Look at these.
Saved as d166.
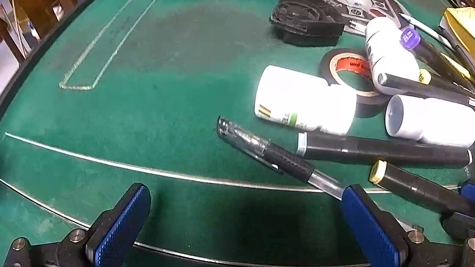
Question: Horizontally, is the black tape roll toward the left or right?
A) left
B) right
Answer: B

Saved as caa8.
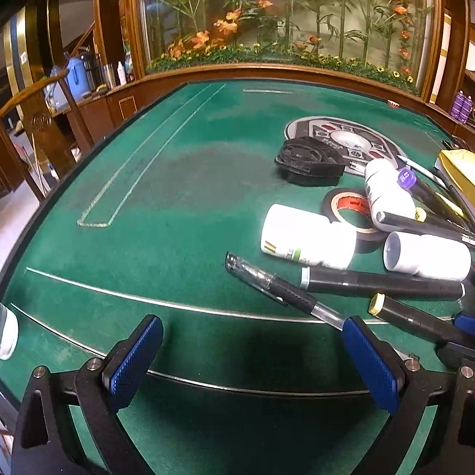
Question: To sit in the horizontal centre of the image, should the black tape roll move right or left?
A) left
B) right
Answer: A

